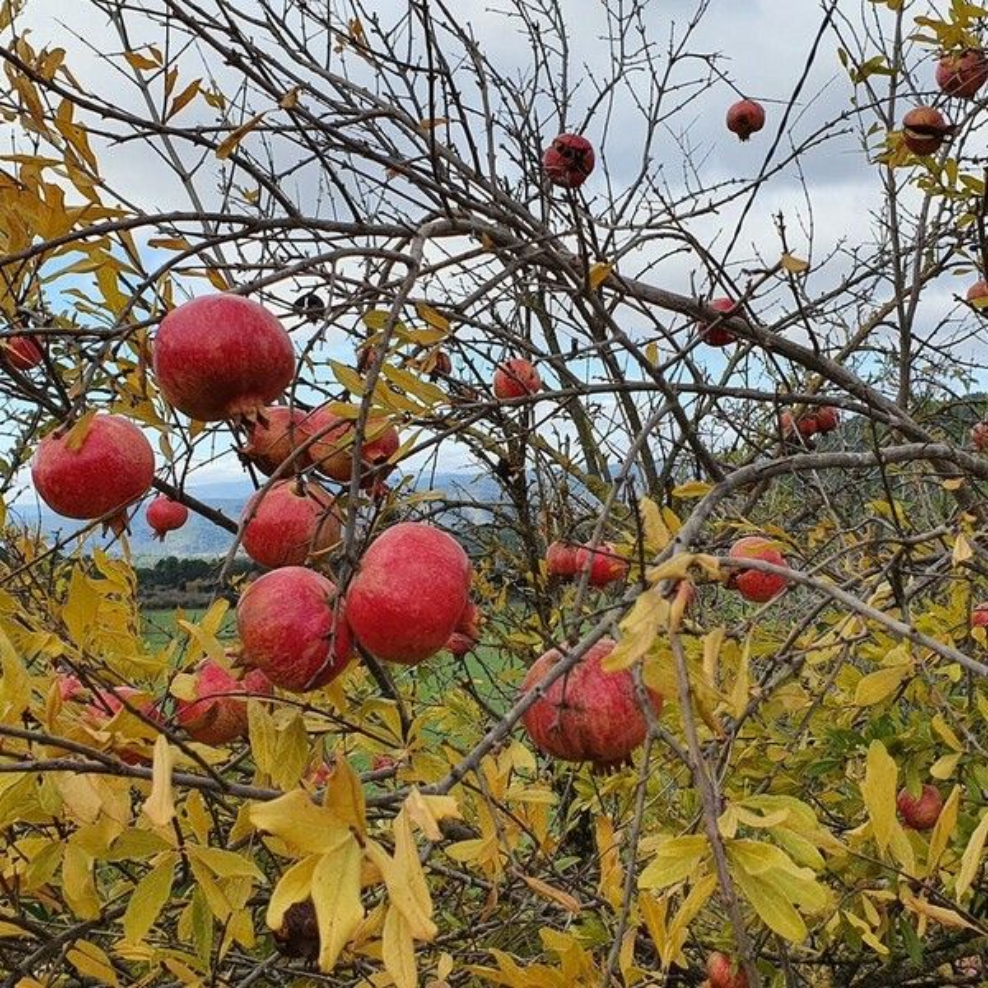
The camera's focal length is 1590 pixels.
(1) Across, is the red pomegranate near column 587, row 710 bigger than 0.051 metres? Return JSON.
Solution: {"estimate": true}
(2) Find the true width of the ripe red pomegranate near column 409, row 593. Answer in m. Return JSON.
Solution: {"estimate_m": 0.088}
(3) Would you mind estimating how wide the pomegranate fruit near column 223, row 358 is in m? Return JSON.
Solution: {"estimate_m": 0.092}
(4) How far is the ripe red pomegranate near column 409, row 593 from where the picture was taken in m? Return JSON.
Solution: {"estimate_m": 0.985}
